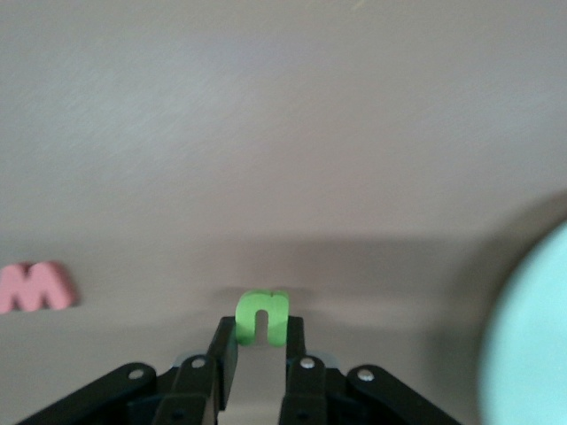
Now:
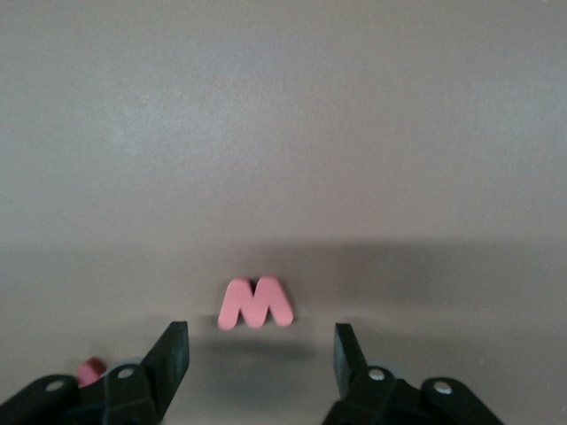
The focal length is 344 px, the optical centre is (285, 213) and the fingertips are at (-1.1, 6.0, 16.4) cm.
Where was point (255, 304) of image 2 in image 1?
[28, 288]
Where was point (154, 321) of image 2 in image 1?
out of view
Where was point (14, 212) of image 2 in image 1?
out of view
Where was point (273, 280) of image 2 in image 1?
[47, 265]
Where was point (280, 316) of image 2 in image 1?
[55, 301]
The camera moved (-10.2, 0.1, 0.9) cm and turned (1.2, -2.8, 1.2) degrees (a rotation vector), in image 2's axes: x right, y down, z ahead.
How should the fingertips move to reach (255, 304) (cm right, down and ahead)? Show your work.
Match in image 1: (28, 288)
Lens distortion: small
With the camera's turn undone = (28, 288) rotated by (-1.2, 2.8, -1.2) degrees = (54, 298)
Parallax in x = 54 - 255 = -201 px
Pixels from centre = 54 - 285 = -231 px
Depth = (focal length × move right - pixels from centre × move ahead) / parallax = (344 × (-10.2) - (-231) × 0.9) / (-201) = (-3508.8 - (-207.9)) / (-201) = -3300.9 / (-201) = 16.4 cm
Right of the camera = (x - centre x) × depth / focal length = (255 - 285) × 16.4 / 344 = -1.4 cm
Down from the camera = (y - centre y) × depth / focal length = (304 - 213) × 16.4 / 344 = 4.3 cm
Offset = (right, down, depth) - fingertips = (-1.4, 4.3, 16.4) - (-1.1, 6.0, 16.4) = (-0.3, -1.7, 0.0) cm
Between the fingers? maybe
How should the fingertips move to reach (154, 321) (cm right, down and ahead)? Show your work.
Match in image 1: out of view, so can't triangulate
Estimated depth ≈ 17.5 cm
Right of the camera = (x - centre x) × depth / focal length = (154 - 285) × 17.5 / 344 = -6.7 cm
Down from the camera = (y - centre y) × depth / focal length = (321 - 213) × 17.5 / 344 = 5.5 cm
Offset = (right, down, depth) - fingertips = (-6.7, 5.5, 17.5) - (-1.1, 6.0, 16.4) = (-5.6, -0.5, 1.1) cm
Between the fingers? no
